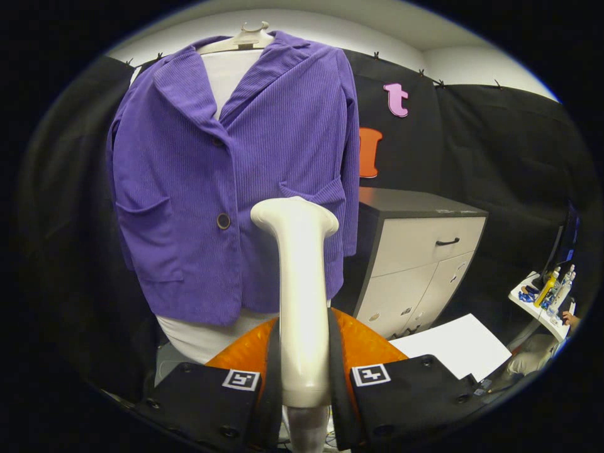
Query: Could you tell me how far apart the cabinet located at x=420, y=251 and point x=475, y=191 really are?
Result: ~1012mm
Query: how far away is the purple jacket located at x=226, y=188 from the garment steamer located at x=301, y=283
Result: ~200mm
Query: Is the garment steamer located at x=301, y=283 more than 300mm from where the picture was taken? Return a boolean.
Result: false
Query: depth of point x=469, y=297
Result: ~995mm
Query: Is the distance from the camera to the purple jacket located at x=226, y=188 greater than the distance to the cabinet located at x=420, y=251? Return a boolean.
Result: false
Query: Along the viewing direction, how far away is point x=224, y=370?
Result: ~60mm
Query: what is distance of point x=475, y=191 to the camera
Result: ~942mm
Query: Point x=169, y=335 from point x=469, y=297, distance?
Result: ~1638mm
